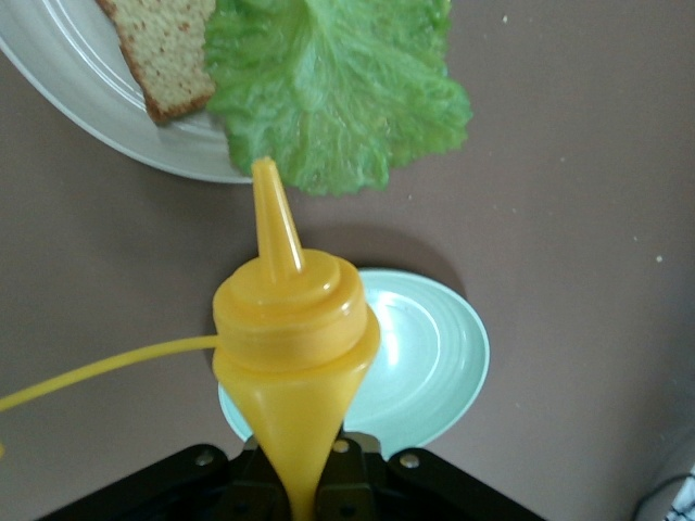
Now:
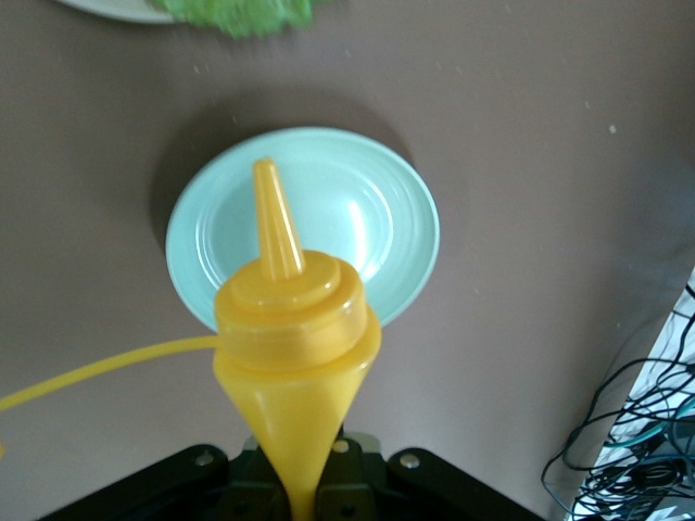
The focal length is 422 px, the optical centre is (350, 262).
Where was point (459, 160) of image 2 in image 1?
[509, 287]
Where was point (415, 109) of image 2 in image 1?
[470, 244]
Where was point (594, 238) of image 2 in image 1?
[638, 355]
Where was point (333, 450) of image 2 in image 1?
on the gripper
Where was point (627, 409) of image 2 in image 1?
[672, 519]
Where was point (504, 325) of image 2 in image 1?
[543, 436]
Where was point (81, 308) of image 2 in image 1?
[124, 420]
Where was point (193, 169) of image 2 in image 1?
hidden
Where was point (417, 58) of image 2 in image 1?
[476, 201]
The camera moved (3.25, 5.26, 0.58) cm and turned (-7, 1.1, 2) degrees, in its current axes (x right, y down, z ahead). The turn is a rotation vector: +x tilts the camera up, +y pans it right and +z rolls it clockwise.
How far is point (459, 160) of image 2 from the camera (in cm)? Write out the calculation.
In image 1: (509, 287)
Lens distortion: small
Corrected for the turn = (509, 287) rotated by (7, -1.1, -2) degrees = (500, 230)
Disparity in y = 230 - 160 = 70 px
Pixels from centre = 230 - 262 = -32 px
Depth = (focal length · move down - pixels from centre · move ahead) / disparity = (422 · 5.26 - (-32) · 0.58) / 70 = (2219.72 - (-18.56)) / 70 = 2238.28 / 70 = 32.0 cm
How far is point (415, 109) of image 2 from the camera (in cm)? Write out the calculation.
In image 1: (470, 244)
Lens distortion: small
Corrected for the turn = (470, 244) rotated by (7, -1.1, -2) degrees = (461, 188)
Disparity in y = 188 - 109 = 79 px
Pixels from centre = 188 - 262 = -74 px
Depth = (focal length · move down - pixels from centre · move ahead) / disparity = (422 · 5.26 - (-74) · 0.58) / 79 = (2219.72 - (-42.92)) / 79 = 2262.64 / 79 = 28.6 cm
